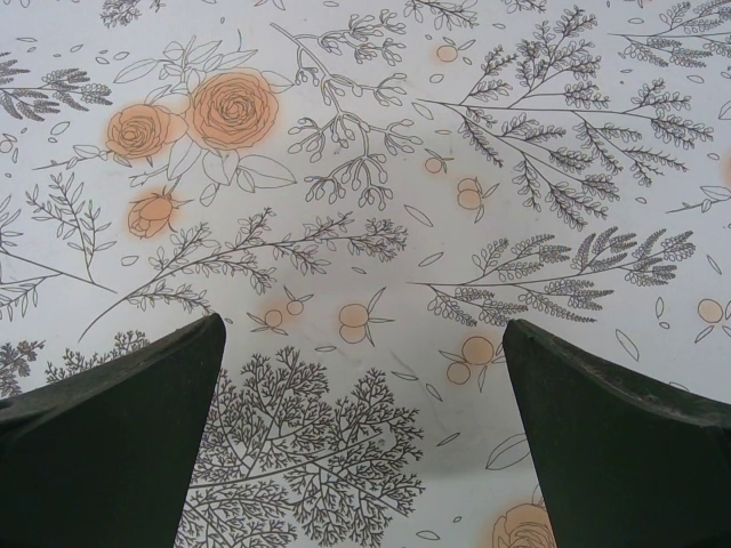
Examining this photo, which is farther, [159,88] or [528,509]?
[159,88]

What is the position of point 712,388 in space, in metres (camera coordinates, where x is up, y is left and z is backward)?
(-0.042, -0.125, -0.161)

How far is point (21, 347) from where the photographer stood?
169 mm

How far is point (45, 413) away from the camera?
0.071 metres

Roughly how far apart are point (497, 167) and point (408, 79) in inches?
2.18

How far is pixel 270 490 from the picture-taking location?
0.511ft

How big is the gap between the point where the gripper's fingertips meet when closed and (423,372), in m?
0.032

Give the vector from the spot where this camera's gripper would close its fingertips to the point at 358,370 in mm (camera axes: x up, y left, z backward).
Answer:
(-17, 2, -16)

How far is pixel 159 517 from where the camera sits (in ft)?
0.347

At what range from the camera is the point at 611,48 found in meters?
0.197

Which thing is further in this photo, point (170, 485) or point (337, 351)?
point (337, 351)

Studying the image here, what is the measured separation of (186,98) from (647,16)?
8.23 inches

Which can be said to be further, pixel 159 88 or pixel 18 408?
pixel 159 88

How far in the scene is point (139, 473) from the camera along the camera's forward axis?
9.6 cm

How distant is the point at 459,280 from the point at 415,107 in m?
0.077

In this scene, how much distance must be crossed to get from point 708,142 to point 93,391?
232mm

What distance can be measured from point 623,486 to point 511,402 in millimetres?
81

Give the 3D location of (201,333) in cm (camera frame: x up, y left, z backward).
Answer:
(-1.8, 4.8, -13.0)

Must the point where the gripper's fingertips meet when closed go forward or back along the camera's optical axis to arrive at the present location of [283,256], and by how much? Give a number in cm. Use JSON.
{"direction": "forward", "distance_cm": 2.7}

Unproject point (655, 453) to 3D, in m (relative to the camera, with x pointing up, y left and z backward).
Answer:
(-0.029, -0.046, -0.072)

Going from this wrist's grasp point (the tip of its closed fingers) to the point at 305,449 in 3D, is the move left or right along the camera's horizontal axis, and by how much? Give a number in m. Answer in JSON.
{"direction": "left", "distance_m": 0.020}

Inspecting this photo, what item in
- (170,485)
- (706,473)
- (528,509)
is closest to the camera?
(706,473)

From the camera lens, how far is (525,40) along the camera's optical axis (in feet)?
0.653

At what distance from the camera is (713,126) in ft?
0.613

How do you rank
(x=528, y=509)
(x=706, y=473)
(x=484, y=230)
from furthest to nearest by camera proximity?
(x=484, y=230) → (x=528, y=509) → (x=706, y=473)

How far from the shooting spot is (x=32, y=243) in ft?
0.589

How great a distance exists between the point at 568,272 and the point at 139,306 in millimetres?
166
